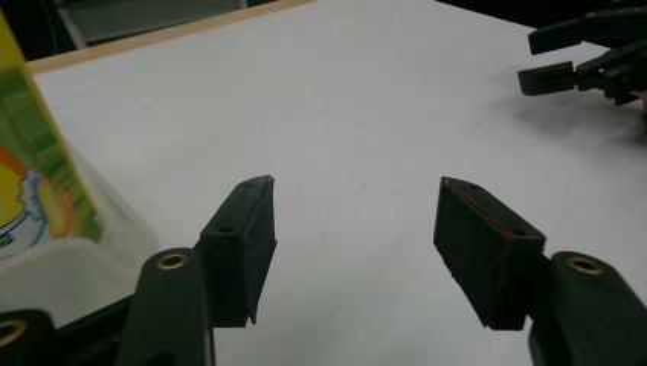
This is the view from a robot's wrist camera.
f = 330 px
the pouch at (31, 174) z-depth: 0.13m.
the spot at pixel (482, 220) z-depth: 0.08m.
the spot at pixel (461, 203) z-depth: 0.09m.
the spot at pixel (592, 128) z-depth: 0.29m.
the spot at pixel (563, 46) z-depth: 0.31m.
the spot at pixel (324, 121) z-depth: 0.29m.
